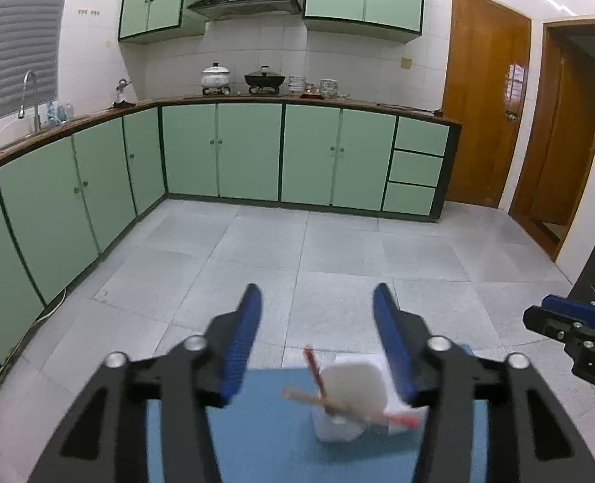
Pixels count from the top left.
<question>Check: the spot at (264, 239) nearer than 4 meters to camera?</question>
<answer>Yes</answer>
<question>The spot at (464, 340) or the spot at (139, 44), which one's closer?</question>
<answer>The spot at (464, 340)</answer>
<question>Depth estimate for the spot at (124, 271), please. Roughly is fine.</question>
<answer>Approx. 1.3 meters</answer>
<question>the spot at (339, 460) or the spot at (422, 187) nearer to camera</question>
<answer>The spot at (339, 460)</answer>
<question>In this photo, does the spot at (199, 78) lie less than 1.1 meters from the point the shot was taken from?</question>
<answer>No</answer>
